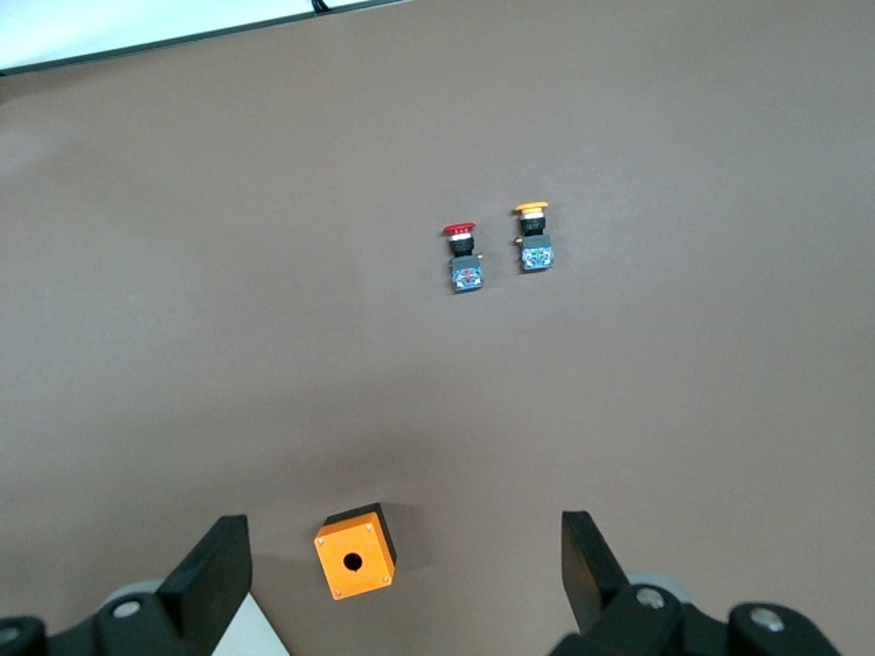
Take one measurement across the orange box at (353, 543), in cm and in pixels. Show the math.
True span ≈ 9.2 cm
Endpoints: (344, 513), (367, 590)
Span in the image = √((367 - 344)² + (590 - 513)²) = 80 px
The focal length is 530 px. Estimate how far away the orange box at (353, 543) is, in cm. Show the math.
Depth = focal length · true span / span in the image = 530 · 9.2 / 80 = 61.0 cm
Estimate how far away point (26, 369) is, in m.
0.664
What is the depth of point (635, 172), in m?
0.629
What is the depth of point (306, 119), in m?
0.636
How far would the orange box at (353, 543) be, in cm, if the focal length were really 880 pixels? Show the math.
Depth = focal length · true span / span in the image = 880 · 9.2 / 80 = 101.2 cm
